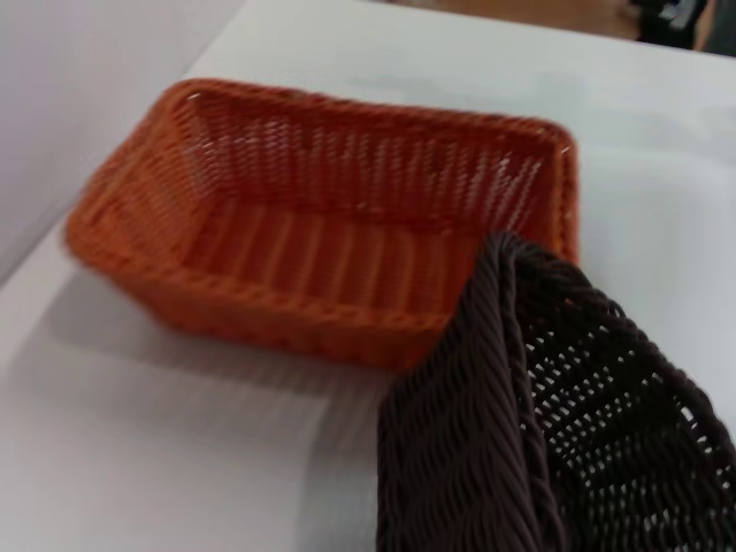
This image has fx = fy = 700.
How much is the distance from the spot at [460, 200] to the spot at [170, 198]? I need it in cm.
22.5 centimeters
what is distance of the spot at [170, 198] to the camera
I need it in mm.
531 millimeters
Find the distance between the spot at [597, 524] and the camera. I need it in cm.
40.6 centimeters
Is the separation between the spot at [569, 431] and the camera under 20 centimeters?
no
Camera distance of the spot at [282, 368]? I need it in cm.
48.5 centimeters
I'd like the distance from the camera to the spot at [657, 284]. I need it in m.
0.546 meters
